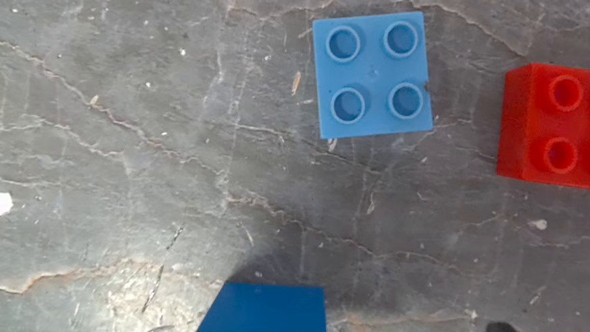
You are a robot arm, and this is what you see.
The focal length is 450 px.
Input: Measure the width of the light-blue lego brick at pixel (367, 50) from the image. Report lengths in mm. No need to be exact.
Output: 31 millimeters
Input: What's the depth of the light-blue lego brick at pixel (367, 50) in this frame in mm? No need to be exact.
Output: 127 millimeters
